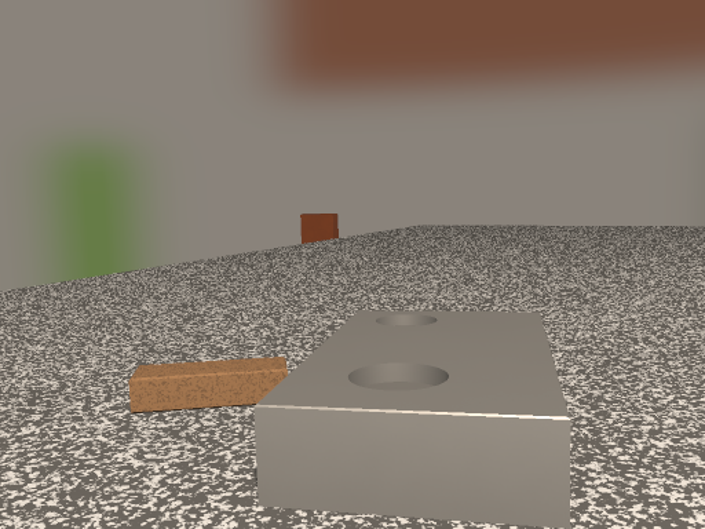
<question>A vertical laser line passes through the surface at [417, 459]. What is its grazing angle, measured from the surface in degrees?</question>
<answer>0 deg</answer>
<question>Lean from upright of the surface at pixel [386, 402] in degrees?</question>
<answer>89 deg</answer>
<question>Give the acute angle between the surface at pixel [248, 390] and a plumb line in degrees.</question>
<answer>0 deg</answer>
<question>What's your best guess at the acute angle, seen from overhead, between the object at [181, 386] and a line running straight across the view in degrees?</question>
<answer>8 deg</answer>
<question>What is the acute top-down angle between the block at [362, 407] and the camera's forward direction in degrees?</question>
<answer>12 deg</answer>
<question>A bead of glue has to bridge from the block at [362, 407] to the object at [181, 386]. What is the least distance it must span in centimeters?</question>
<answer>2cm</answer>
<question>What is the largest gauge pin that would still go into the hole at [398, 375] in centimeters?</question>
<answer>3cm</answer>
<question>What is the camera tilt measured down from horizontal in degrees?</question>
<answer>7 deg</answer>
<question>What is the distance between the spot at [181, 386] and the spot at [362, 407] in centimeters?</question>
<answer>12cm</answer>
